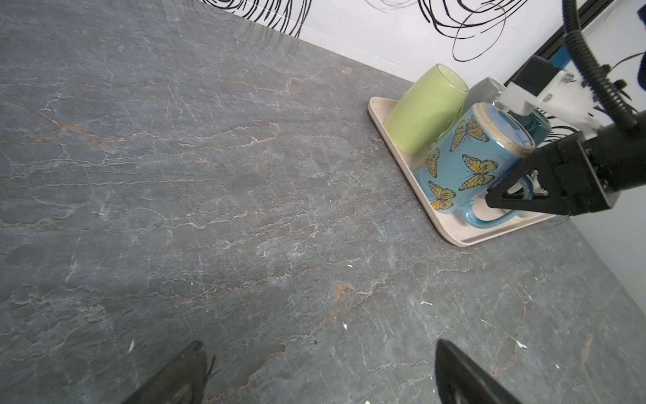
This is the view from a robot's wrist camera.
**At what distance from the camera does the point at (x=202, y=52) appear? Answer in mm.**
approximately 321 millimetres

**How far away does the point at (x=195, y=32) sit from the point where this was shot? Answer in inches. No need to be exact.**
approximately 13 inches

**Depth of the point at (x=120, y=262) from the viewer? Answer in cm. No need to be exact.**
approximately 16 centimetres

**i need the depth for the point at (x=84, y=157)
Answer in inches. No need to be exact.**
approximately 7 inches

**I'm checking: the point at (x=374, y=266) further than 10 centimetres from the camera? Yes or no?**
yes

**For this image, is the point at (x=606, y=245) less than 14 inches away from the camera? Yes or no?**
no

